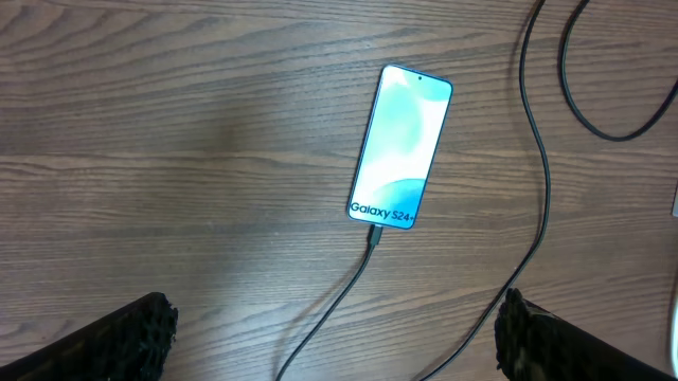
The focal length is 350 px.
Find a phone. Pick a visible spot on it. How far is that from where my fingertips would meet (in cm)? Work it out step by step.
Where the fingertips would meet: pixel (336, 312), depth: about 9.5 cm
Phone: pixel (413, 98), depth: about 34.0 cm
Ahead = object depth - fingertip depth = 34.0 - 9.5 = 24.5 cm
Right of the fingertips: about 7.4 cm
Down from the fingertips: about -12.5 cm
Straight-line distance = sqrt(ahead^2 + right^2 + down^2) = sqrt(24.5^2 + 7.4^2 + (-12.5)^2) = 28.5 cm
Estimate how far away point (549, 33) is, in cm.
35.8
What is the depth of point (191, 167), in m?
0.327
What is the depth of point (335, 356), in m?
0.399
